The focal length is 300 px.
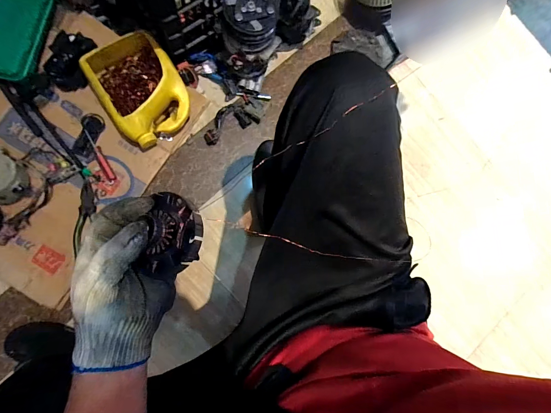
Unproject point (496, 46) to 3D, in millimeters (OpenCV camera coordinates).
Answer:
(690, -497, 950)

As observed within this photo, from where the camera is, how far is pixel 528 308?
89.4 centimetres

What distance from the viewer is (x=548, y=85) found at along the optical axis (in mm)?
980

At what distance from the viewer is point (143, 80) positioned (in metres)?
0.764

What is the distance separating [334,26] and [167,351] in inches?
39.03

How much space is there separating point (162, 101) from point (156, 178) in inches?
7.52

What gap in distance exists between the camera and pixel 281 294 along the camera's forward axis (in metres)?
0.412

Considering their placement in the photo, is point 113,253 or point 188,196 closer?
point 113,253

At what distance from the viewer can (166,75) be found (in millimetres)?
708

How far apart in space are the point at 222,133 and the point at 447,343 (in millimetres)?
839

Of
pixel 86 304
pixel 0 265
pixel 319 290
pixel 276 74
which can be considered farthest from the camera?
pixel 276 74

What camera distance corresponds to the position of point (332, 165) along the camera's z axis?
341mm

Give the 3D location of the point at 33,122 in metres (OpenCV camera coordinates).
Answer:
(-0.623, -0.217, 0.774)

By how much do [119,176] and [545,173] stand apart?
1258 millimetres

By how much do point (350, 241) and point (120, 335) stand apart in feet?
0.853

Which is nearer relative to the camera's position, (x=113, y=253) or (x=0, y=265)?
(x=113, y=253)

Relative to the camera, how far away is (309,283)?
1.339 ft

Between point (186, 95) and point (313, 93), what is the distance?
509 millimetres

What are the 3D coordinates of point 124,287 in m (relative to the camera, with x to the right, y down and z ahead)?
(-0.125, 0.067, 0.245)

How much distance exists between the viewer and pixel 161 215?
0.270 m

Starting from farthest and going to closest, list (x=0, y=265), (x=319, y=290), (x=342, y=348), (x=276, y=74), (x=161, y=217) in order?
(x=276, y=74) → (x=0, y=265) → (x=319, y=290) → (x=342, y=348) → (x=161, y=217)

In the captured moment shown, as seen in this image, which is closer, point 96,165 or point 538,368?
point 96,165

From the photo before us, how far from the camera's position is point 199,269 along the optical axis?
0.751 m
